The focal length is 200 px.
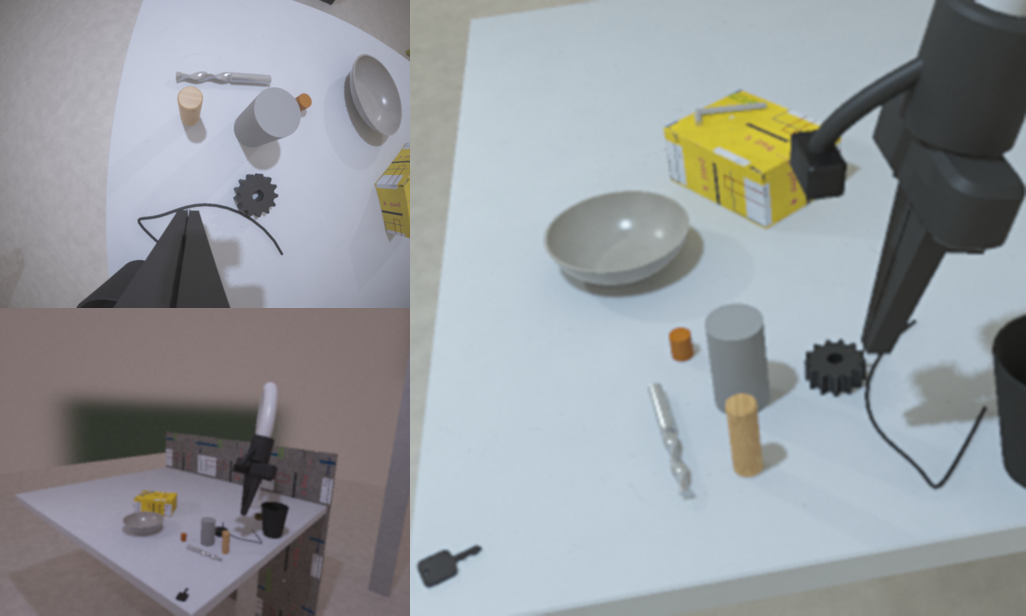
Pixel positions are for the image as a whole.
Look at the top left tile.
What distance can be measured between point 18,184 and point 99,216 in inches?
24.37

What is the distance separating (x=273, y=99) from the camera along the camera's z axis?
0.156 meters

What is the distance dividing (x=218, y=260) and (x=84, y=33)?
1372 mm

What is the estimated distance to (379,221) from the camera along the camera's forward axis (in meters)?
0.240

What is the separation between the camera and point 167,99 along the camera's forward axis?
227mm

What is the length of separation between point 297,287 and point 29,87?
155.4 cm

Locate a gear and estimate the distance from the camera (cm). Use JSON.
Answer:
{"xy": [261, 198], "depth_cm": 21.1}

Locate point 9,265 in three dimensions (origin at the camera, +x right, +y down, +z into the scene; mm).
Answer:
(-1180, 674, 649)

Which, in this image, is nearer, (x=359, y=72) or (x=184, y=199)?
(x=184, y=199)

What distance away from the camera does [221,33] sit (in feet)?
0.786

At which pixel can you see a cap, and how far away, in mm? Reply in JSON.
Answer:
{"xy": [303, 101], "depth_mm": 217}

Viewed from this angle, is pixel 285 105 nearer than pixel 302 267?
Yes

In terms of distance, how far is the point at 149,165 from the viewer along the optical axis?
0.220 m

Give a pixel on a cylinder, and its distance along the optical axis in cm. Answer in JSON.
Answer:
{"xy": [267, 118], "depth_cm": 15.5}

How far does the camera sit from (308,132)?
0.781 ft

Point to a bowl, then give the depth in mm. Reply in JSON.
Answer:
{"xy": [375, 95], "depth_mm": 252}

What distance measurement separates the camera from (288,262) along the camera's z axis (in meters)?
0.223

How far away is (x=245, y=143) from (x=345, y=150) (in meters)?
0.161

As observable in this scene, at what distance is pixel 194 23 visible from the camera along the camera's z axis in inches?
9.38

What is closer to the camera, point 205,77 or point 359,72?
point 205,77

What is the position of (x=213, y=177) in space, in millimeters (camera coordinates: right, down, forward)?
(10, 26, 224)
